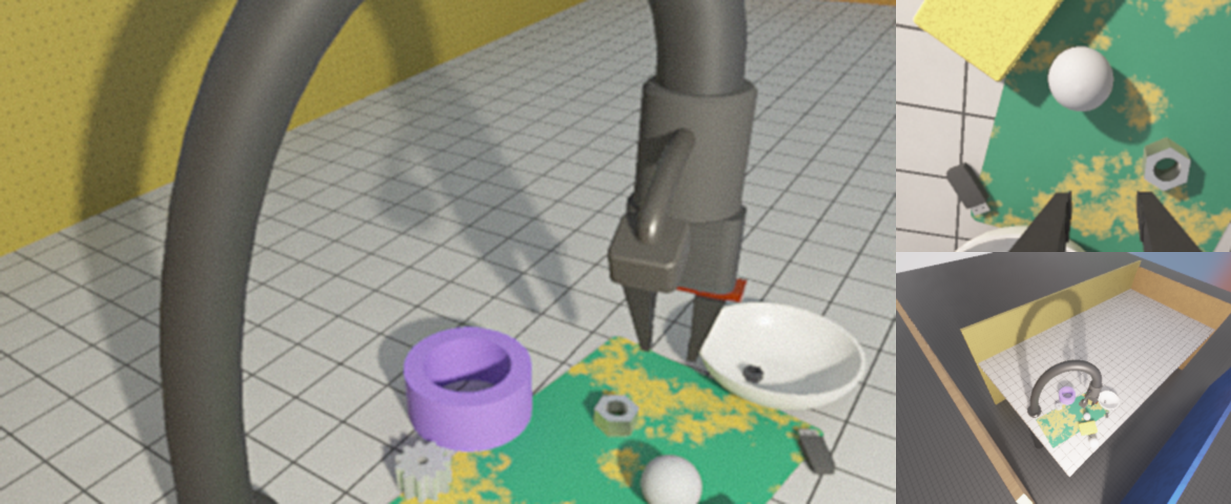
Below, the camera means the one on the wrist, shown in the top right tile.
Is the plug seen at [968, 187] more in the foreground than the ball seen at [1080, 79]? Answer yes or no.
No
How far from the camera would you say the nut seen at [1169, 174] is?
27.1 centimeters
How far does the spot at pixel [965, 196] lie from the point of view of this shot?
29.7 centimeters
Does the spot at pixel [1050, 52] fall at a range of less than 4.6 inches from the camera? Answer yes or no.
No
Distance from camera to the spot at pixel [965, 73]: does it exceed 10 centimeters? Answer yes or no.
Yes
